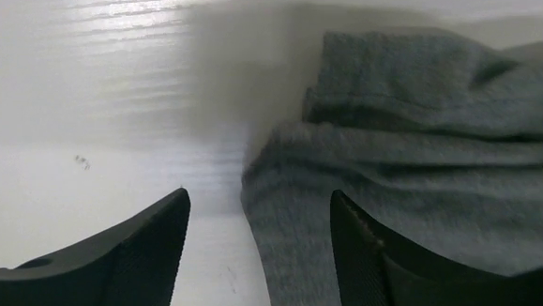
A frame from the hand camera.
Tell me the sideways offset of the shorts seen at <422, 161> relative to the end effector. Use centimeters. Digits only. Use signs: + is right.

7

